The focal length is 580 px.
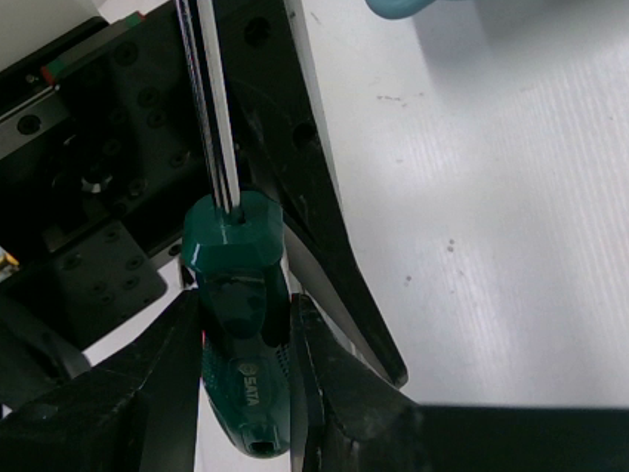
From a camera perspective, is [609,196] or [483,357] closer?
[609,196]

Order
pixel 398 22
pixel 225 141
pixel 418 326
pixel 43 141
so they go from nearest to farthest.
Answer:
pixel 225 141 → pixel 43 141 → pixel 418 326 → pixel 398 22

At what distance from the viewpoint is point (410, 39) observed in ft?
1.488

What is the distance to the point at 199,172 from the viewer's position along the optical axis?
0.183 metres

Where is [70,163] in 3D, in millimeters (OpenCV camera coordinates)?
(-69, -21, 159)

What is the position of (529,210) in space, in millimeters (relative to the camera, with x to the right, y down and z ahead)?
(138, -16, 387)

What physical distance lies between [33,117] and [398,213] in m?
0.332

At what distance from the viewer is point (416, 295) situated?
43.2cm

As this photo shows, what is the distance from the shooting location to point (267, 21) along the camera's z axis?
0.147 metres

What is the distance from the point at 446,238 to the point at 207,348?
30.7 cm

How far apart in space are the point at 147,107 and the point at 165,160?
0.064 feet

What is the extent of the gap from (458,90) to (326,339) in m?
0.354

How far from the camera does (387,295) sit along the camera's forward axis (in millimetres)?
448

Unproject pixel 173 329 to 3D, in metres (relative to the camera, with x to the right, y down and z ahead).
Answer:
(-0.027, 0.018, 0.112)

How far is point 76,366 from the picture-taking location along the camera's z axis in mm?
173

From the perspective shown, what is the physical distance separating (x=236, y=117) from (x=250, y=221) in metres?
0.044

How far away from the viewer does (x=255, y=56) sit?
14.9 cm

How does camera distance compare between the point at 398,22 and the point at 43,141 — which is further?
the point at 398,22

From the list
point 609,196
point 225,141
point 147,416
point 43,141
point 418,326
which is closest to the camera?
point 147,416

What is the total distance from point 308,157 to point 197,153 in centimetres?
3.7

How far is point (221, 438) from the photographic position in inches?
21.27

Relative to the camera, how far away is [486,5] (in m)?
0.416

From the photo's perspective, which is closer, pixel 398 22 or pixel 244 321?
pixel 244 321
